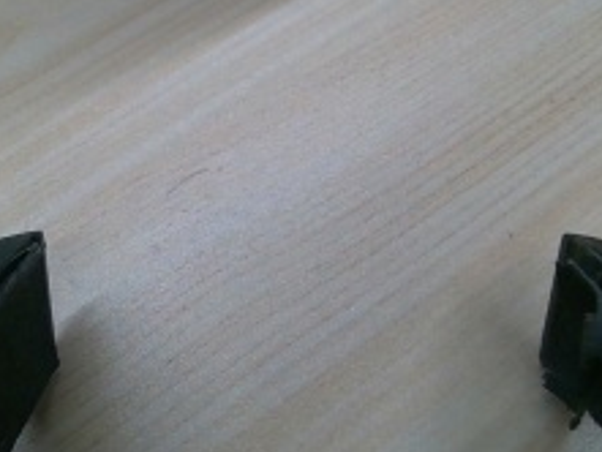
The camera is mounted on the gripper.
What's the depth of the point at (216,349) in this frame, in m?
0.10 meters from the camera.
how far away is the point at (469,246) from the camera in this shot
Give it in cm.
11 centimeters from the camera.
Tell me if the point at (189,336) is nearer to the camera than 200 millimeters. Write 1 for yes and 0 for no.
1
